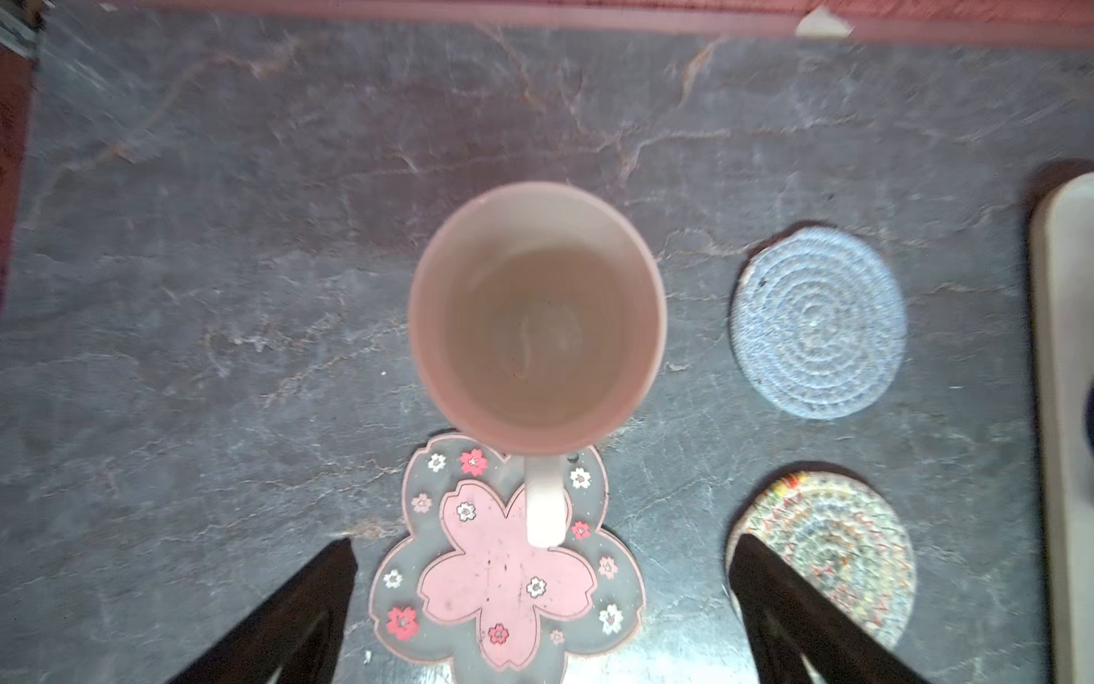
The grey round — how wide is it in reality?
4.2 inches.
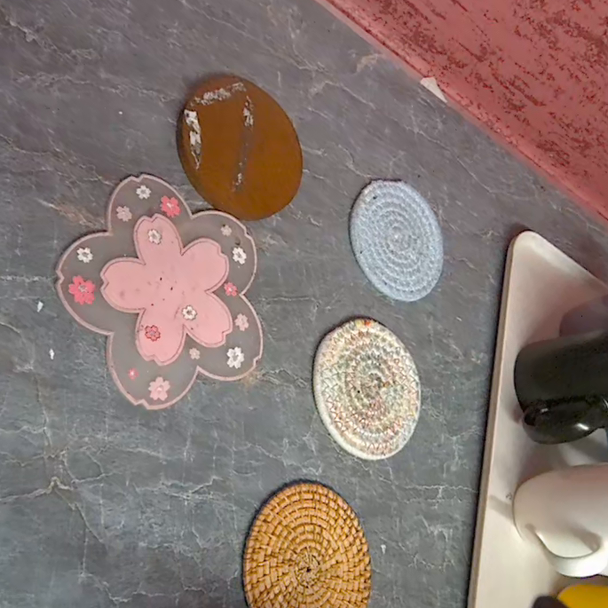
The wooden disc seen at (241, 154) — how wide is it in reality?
4.3 inches.
